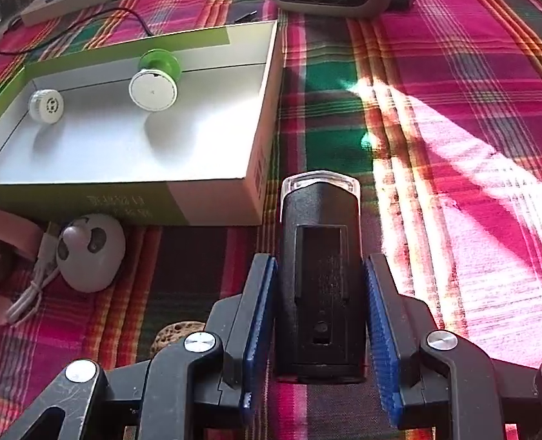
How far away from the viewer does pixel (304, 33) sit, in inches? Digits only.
11.7
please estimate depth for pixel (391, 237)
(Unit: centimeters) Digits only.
17.9
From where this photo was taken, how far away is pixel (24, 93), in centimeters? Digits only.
29.6
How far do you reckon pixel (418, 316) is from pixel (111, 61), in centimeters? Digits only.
29.8
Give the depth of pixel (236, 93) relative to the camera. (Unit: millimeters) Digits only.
260
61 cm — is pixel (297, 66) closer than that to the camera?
yes
